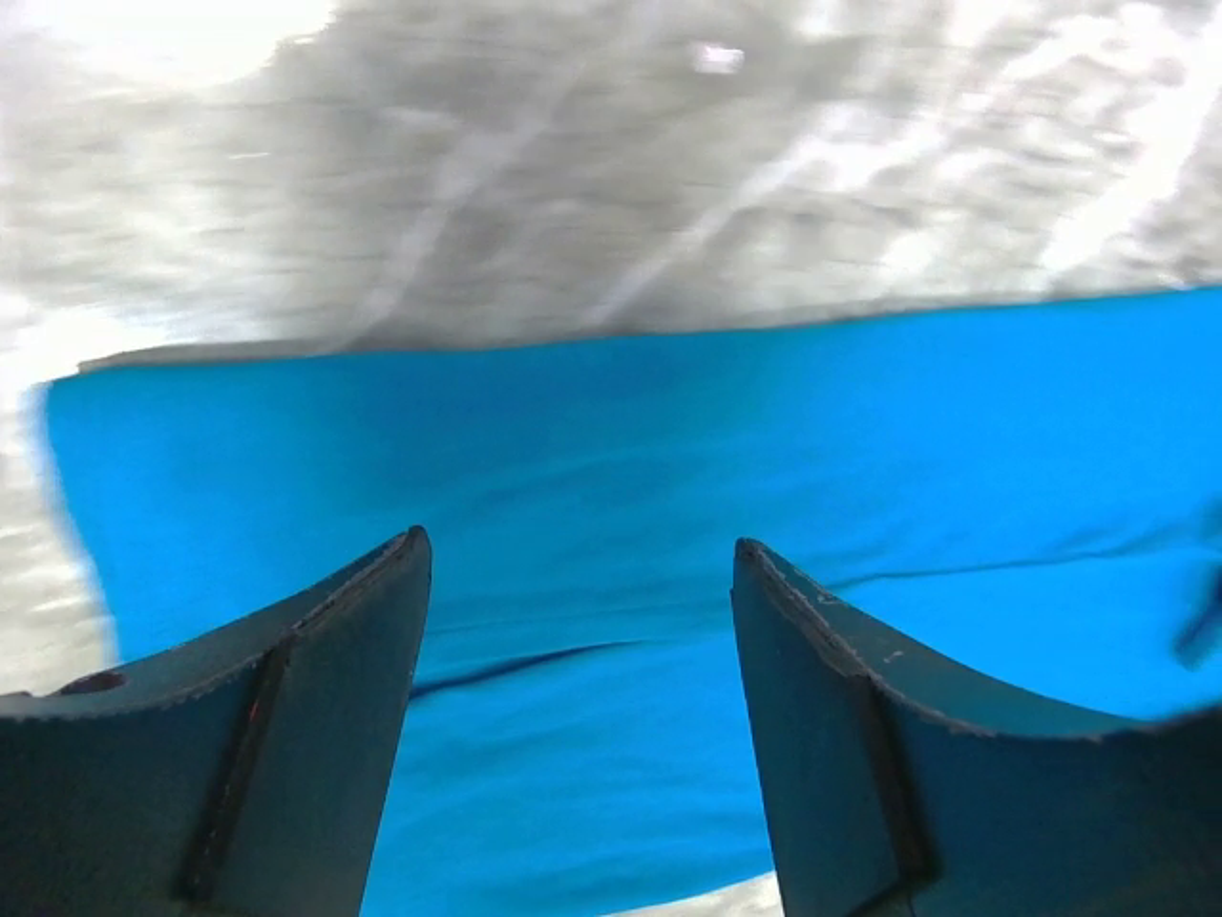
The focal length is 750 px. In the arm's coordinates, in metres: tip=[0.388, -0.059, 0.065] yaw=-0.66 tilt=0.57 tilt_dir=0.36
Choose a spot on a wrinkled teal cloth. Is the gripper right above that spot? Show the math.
Wrinkled teal cloth: at (999, 476)
Where the gripper would land: (525, 457)
Offset right in the image ≈ 0.157 m
Offset up in the image ≈ -0.025 m
Image right, in the arm's axes = (cos(yaw), sin(yaw)) = (cos(-0.66), sin(-0.66)) = (0.790, -0.613)
Image up, in the arm's axes = (-sin(yaw), cos(yaw)) = (0.613, 0.790)
Move = offset right · image right + offset up · image up = 0.157 · (0.790, -0.613) + (-0.025) · (0.613, 0.790) = (0.109, -0.116) m
Target = tip + move = (0.388, -0.059) + (0.109, -0.116) = (0.497, -0.175) m
Length of the move = √(0.109² + (-0.116)²) = 0.159 m
Lined up (within 0.02 m)? 0.159 ≥ 0.02, so no
